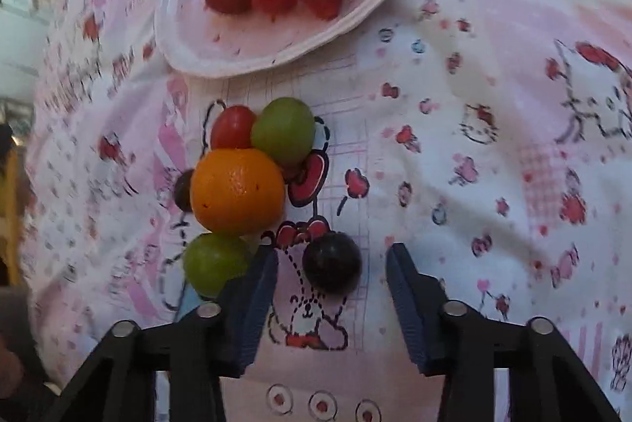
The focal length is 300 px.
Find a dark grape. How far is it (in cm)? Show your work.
Position in the image: (331, 261)
Edge pixels: (315, 237), (350, 289)
Apparent size = √((350 − 315)² + (289 − 237)²) = 63 px
Physical size ≈ 2.6 cm
Depth = focal length × physical size ÷ apparent size = 300 × 2.6 ÷ 63 = 12.4 cm
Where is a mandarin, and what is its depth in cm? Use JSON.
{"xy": [237, 190], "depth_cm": 11.8}
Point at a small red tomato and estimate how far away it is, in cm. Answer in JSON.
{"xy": [232, 127], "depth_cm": 14.7}
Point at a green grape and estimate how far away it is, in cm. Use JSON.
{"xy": [283, 130], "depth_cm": 13.5}
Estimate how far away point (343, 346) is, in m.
0.115
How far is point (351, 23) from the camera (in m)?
0.130
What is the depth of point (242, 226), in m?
0.123
